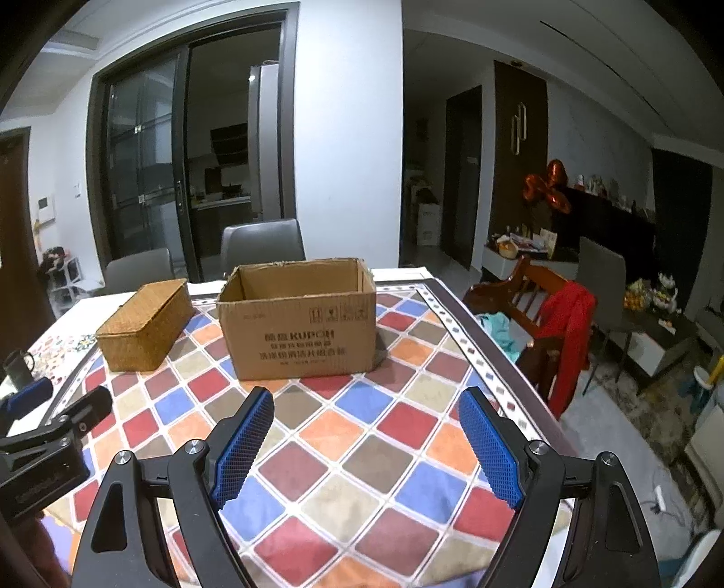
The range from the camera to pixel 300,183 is 54.4 in.
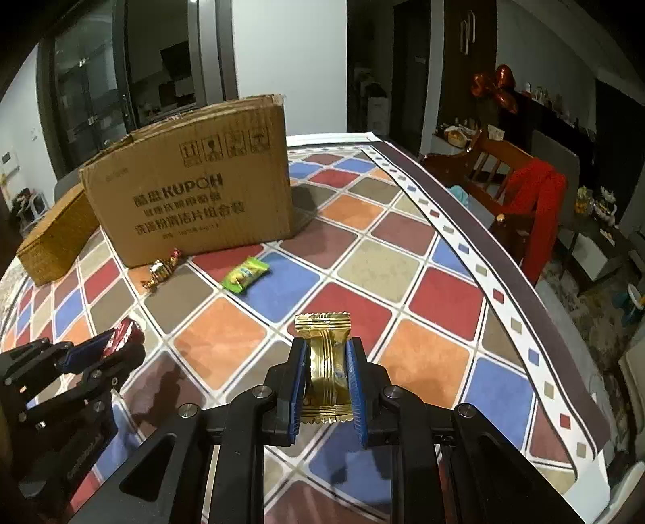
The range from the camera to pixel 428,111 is 79.0 in.
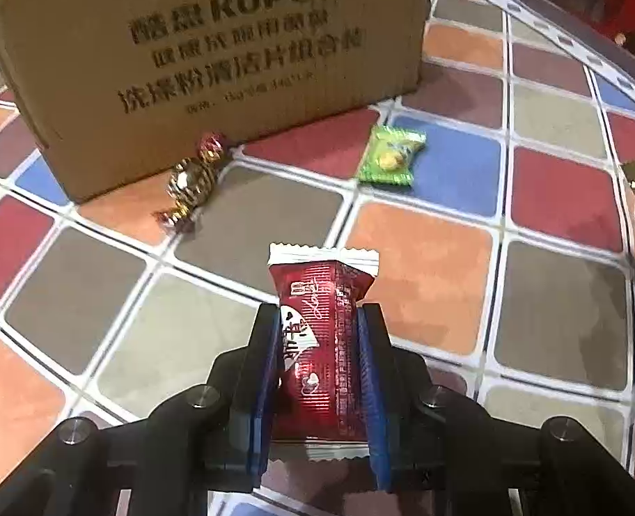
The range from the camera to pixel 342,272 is 4.7 in.
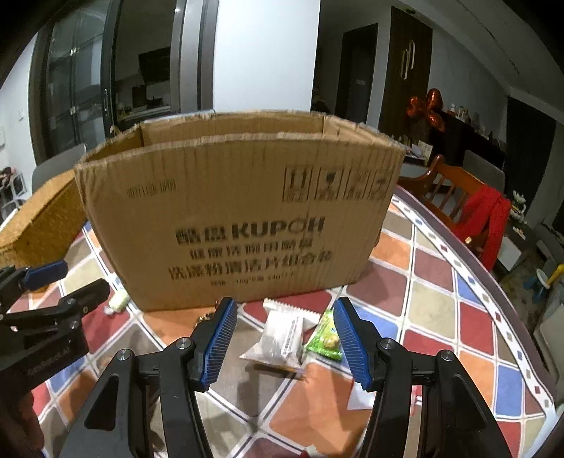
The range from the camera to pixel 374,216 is 6.4 in.
